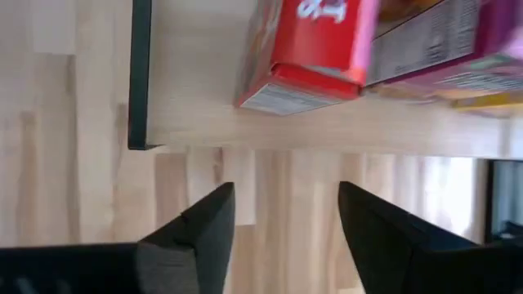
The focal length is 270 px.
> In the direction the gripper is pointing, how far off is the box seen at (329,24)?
About 1.2 centimetres
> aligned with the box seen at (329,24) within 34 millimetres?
No
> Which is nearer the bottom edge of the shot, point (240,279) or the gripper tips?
Point (240,279)
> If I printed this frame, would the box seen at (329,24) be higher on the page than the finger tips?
Yes
